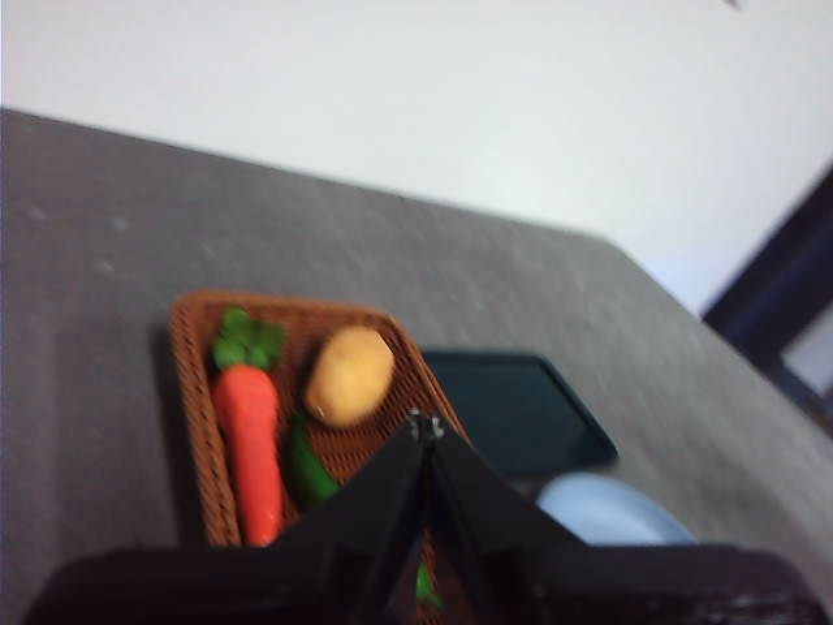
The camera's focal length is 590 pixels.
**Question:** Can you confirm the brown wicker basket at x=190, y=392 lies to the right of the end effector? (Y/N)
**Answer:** N.

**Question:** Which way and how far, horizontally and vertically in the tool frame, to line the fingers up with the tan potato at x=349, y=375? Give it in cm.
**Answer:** 6 centimetres to the left / 12 centimetres down.

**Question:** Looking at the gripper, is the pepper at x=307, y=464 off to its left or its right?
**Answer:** Left.

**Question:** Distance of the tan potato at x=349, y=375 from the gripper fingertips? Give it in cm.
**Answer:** 30 centimetres.

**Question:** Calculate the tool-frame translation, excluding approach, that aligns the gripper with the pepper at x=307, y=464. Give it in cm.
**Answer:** 8 centimetres to the left / 16 centimetres down.

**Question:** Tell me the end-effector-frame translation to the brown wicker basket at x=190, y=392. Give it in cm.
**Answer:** 14 centimetres to the left / 10 centimetres down / 21 centimetres forward.

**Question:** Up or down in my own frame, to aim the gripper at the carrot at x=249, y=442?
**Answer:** Down.

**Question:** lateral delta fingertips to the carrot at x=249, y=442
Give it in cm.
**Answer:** 11 centimetres to the left.

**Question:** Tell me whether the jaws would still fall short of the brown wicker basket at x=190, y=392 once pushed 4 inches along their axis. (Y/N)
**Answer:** Y.

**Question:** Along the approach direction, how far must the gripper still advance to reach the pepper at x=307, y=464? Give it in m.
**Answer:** 0.22 metres.

